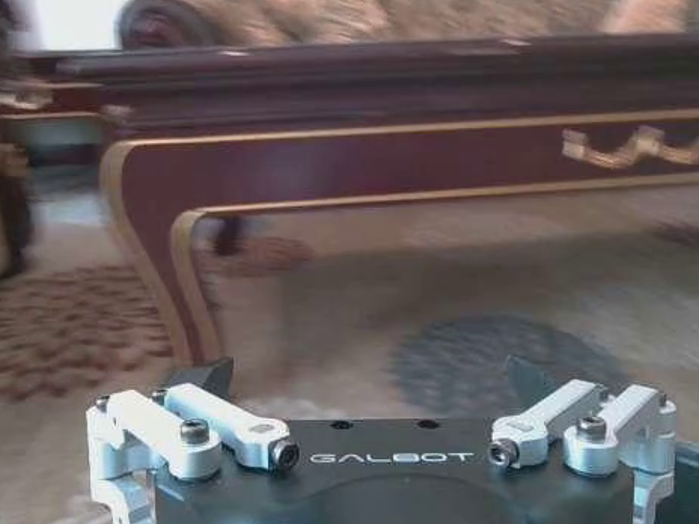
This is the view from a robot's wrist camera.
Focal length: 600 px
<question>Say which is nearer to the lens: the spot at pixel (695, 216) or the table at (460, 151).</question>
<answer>The table at (460, 151)</answer>
